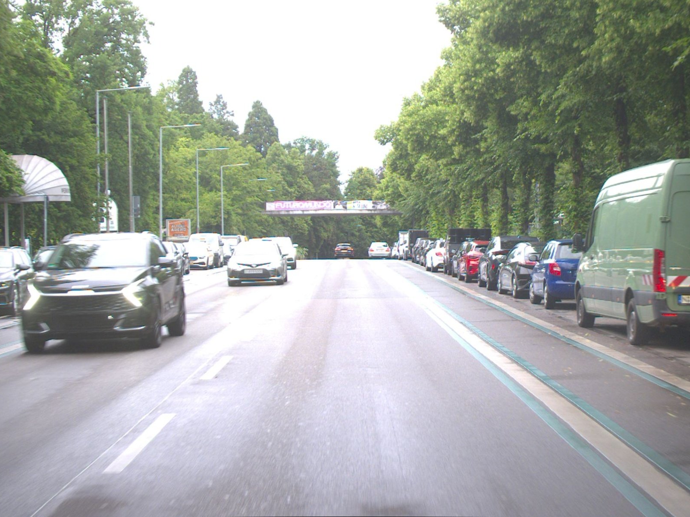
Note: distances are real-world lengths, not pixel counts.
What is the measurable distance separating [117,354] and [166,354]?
2.27 ft

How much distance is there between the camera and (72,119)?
61.1 m

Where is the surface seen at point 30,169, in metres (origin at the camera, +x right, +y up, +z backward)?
(-10.58, 2.95, -49.65)

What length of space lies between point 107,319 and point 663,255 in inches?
298

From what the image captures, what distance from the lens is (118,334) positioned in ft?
66.4

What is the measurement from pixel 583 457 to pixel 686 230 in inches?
393

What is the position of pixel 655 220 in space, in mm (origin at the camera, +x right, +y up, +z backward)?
(4346, 526, -20708)

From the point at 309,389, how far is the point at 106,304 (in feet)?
21.1

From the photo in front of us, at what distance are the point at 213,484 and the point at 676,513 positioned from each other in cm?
279

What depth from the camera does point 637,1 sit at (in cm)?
3146

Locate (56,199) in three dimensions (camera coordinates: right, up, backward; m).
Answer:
(-10.04, 2.05, -51.33)

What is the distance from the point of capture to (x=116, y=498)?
8591mm

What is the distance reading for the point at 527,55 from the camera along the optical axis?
1649 inches

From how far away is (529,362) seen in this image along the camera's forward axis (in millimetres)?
18036

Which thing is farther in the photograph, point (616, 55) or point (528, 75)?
point (528, 75)

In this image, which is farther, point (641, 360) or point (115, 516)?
point (641, 360)

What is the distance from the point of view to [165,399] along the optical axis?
13.8 metres

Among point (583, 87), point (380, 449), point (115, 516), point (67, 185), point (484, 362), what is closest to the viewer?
point (115, 516)

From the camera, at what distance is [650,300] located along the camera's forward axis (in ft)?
68.3

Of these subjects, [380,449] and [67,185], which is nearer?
[380,449]

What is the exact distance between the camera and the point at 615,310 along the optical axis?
23.7 m

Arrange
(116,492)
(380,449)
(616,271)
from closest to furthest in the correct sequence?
(116,492) < (380,449) < (616,271)

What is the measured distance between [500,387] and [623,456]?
4.83 m
